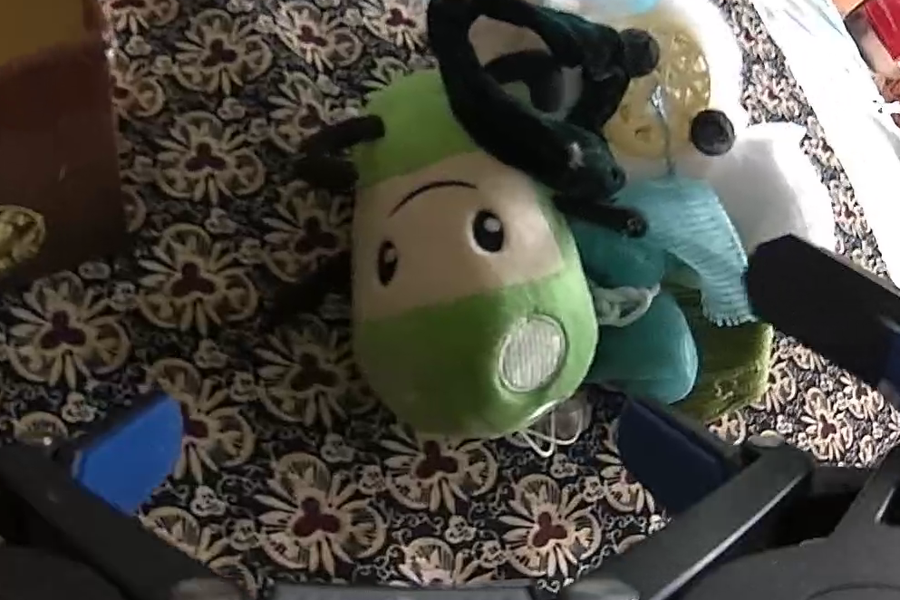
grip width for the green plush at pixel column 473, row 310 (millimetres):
71
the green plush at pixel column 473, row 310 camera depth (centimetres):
19
